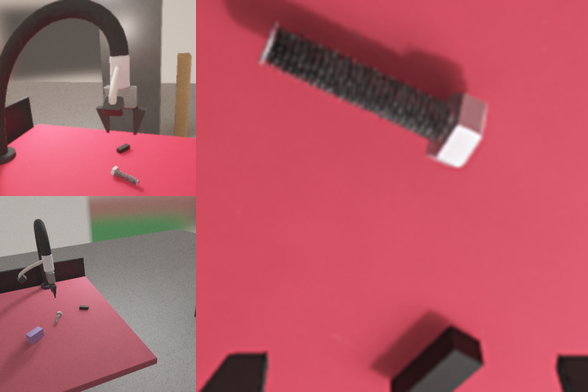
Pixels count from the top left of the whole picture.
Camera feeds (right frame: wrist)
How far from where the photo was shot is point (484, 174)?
0.286 m

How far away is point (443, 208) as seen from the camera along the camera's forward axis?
0.295 m

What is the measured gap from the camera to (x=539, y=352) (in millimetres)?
345

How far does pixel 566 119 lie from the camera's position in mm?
273

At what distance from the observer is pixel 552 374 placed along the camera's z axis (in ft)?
1.161
